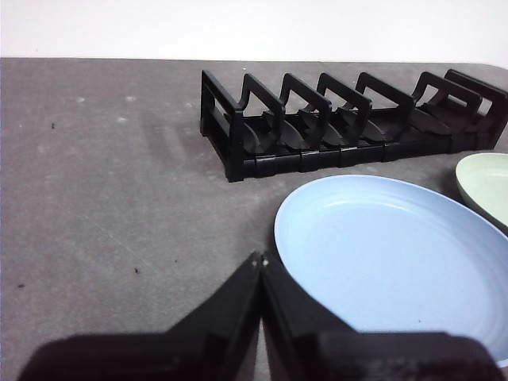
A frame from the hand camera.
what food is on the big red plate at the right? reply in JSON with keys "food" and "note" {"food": null, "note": "The big plate is light blue, not red, and no food is visible on it."}
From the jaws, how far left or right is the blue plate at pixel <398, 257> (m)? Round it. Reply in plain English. Approximately 0.11 m to the right.
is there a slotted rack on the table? Yes, there's a black slotted rack towards the back.
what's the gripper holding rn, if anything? nothing held
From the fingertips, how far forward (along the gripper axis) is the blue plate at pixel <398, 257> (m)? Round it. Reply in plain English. Approx. 0.15 m.
